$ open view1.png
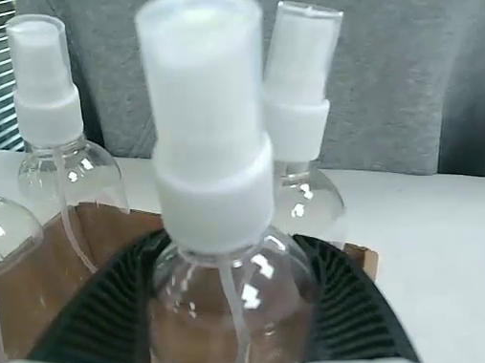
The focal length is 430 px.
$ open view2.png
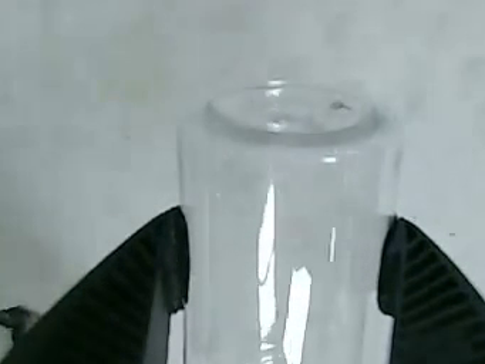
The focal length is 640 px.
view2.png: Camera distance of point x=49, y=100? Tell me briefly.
Point x=49, y=100 sits about 21.5cm away.
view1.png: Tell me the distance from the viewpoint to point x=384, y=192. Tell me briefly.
About 35.1cm from the camera.
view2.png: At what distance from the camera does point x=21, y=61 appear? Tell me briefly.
About 21.0cm from the camera.
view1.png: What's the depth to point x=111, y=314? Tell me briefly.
Roughly 9.3cm.
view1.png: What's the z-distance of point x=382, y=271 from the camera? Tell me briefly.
Estimated at 26.9cm.
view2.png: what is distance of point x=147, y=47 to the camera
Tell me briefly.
About 20.5cm.
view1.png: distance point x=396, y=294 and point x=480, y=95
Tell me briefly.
16.0cm or so.
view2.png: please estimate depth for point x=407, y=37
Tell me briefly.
Approximately 19.7cm.
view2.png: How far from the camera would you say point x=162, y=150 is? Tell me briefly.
I'd say 21.9cm.
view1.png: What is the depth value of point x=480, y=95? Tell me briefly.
Point x=480, y=95 sits about 30.9cm away.
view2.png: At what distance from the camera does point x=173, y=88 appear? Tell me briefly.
Somewhere near 21.0cm.
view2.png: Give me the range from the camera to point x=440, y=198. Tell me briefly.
Close to 21.8cm.
